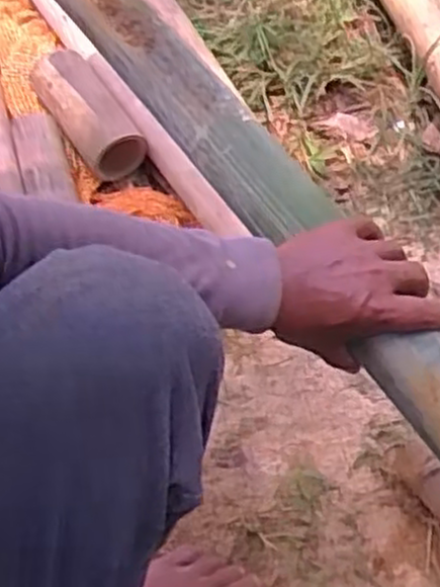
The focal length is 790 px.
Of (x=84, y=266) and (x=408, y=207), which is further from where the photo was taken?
(x=408, y=207)

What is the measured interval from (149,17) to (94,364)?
42.3 centimetres

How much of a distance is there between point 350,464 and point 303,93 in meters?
0.494

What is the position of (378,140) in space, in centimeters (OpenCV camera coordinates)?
(21.0, -20.3, 102.4)

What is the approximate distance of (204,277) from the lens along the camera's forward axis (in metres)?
0.533

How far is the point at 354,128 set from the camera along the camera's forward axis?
1.031 meters

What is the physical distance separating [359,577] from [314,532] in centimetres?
5.7

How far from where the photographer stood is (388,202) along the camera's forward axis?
3.202 feet

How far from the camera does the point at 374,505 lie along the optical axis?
0.767 meters

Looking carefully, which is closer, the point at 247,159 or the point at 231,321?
the point at 231,321

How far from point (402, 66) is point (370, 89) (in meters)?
0.053

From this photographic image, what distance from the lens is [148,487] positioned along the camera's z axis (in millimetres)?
409

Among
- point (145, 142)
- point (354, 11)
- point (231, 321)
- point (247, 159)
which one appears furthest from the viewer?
point (354, 11)

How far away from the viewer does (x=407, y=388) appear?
0.587m

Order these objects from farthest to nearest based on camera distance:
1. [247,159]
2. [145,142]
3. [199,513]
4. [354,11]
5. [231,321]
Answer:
[354,11] > [145,142] > [199,513] > [247,159] > [231,321]

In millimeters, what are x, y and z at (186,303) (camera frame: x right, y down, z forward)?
(-17, 5, 418)

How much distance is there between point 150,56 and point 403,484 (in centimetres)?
47.2

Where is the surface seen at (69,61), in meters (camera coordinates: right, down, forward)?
(-0.193, -0.298, 1.010)

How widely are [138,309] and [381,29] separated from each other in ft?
2.687

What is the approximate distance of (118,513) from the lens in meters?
0.408

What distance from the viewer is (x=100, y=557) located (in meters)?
0.417

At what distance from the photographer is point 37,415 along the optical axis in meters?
0.402

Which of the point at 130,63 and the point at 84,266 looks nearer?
the point at 84,266
